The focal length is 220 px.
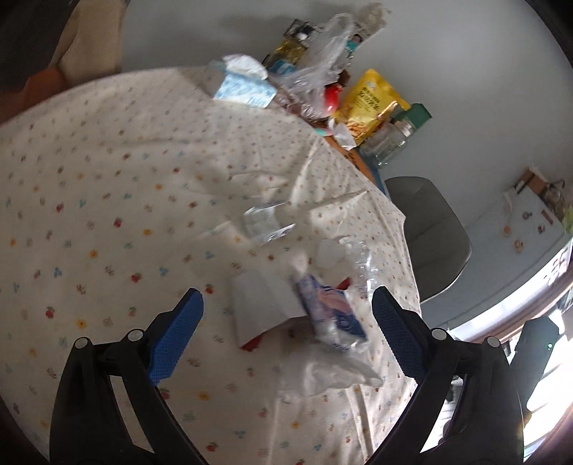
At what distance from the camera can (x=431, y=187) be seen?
29.84 inches

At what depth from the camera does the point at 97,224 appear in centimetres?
11.9

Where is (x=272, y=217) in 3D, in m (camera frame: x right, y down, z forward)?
(-0.015, -0.013, 0.241)

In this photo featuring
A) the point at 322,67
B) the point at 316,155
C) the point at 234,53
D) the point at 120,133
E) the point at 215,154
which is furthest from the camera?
the point at 234,53

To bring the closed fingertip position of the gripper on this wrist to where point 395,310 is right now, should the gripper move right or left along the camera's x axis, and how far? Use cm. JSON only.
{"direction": "right", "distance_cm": 4.8}

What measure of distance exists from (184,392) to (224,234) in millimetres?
135

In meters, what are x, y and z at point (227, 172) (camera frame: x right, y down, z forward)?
(-0.068, -0.066, 0.243)

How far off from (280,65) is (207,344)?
0.685 m

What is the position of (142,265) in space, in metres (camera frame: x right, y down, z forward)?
(-0.101, 0.026, 0.130)

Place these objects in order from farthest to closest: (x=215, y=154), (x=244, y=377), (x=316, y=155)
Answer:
(x=316, y=155) → (x=215, y=154) → (x=244, y=377)

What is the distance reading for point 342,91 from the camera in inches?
26.45

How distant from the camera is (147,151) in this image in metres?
0.186

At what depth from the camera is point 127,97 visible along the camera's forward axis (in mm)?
207

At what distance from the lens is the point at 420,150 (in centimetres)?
87.9

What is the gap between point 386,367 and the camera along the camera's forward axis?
0.210 meters

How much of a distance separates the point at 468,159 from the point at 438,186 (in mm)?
243

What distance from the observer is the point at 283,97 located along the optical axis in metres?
0.502

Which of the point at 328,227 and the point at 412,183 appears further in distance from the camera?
the point at 412,183

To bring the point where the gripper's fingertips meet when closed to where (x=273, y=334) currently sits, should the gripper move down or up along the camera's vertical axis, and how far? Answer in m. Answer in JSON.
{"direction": "down", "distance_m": 0.049}

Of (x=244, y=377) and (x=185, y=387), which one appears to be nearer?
(x=185, y=387)

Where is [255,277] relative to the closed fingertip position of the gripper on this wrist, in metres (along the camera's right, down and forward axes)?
(-0.025, 0.004, 0.044)

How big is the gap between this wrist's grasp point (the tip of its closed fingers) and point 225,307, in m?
0.056

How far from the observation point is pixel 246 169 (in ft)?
0.882

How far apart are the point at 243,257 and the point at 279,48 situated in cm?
74.1

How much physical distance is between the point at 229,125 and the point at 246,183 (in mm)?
134

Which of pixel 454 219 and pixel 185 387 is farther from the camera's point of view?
pixel 454 219

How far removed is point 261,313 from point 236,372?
0.048 metres
